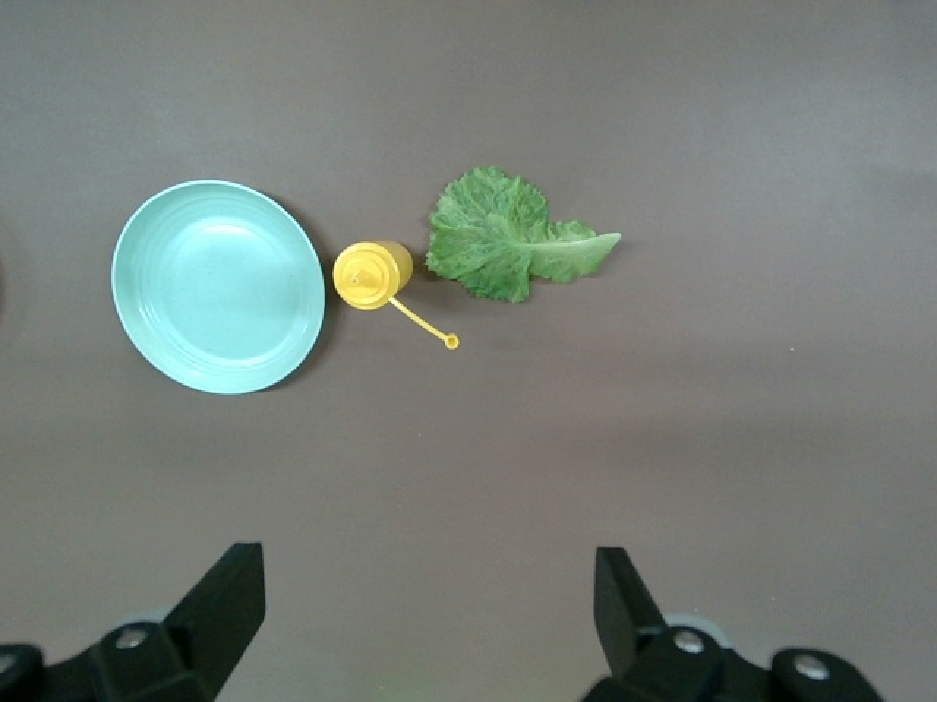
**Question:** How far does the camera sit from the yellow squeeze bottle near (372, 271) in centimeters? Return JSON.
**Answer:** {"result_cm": 39.5}

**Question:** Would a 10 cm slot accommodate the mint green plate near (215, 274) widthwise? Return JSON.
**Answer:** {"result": false}

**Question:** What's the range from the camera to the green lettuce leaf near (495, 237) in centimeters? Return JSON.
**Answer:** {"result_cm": 51.9}

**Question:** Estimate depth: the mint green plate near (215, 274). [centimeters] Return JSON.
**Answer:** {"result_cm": 53.9}

